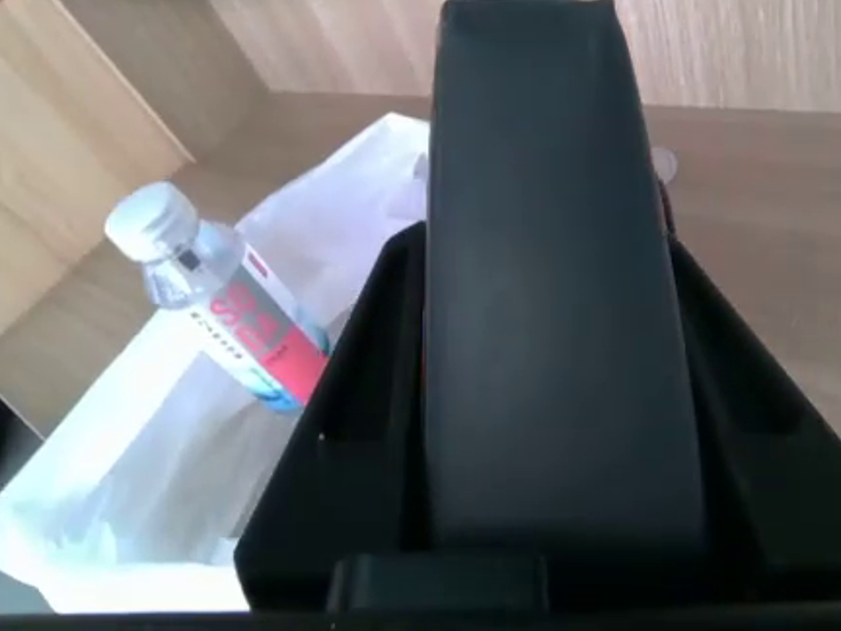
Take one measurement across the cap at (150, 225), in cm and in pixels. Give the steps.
Actual size ≈ 3.9 cm
Endpoints: (124, 252), (181, 194)
Size in the image = √((181 - 124)² + (252 - 194)²) = 81 px
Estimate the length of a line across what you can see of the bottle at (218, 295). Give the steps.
Actual size ≈ 4.8 cm
Endpoints: (193, 323), (257, 255)
Size in the image = √((257 - 193)² + (323 - 255)²) = 93 px
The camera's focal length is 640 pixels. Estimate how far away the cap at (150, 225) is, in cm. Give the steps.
Depth = focal length × actual size / size in the image = 640 × 3.9 / 81 = 30.8 cm
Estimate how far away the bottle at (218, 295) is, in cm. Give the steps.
Depth = focal length × actual size / size in the image = 640 × 4.8 / 93 = 33.0 cm
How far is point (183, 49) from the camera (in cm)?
75.0
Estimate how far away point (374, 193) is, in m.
0.410
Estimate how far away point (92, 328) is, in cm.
61.4
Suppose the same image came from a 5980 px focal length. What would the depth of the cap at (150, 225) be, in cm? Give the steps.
Depth = focal length × actual size / size in the image = 5980 × 3.9 / 81 = 287.9 cm
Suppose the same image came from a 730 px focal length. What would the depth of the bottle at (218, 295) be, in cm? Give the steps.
Depth = focal length × actual size / size in the image = 730 × 4.8 / 93 = 37.7 cm
